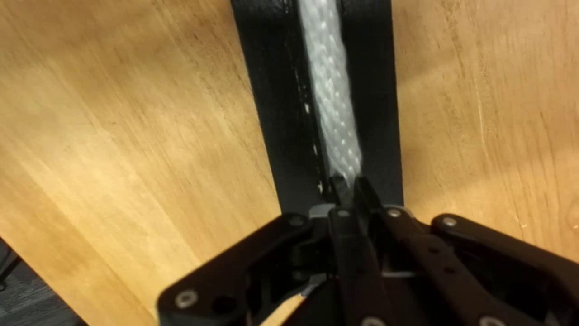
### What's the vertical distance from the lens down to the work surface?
Around 21.2 cm.

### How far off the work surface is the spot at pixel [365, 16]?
Around 5.5 cm.

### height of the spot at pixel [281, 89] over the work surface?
Around 5.9 cm.

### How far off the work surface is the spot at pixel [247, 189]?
Around 0.0 cm.

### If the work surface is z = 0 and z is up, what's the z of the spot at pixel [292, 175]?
Around 6.1 cm.

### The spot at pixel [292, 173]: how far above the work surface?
Around 6.1 cm.

